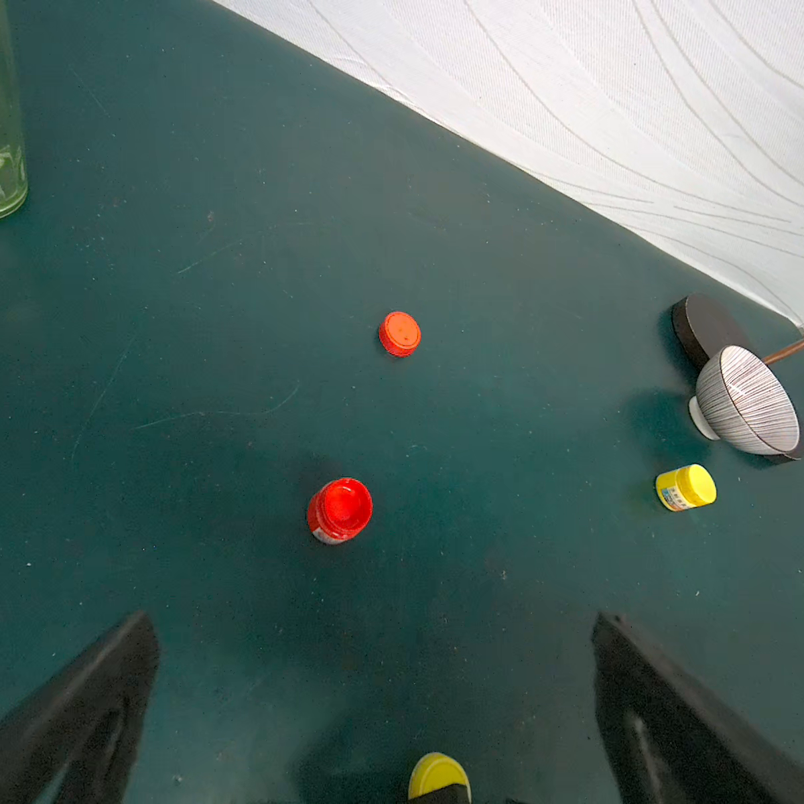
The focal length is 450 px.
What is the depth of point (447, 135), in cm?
52.7
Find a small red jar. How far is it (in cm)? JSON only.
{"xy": [338, 510], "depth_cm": 25.8}
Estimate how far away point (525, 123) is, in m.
0.53
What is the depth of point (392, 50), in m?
0.48
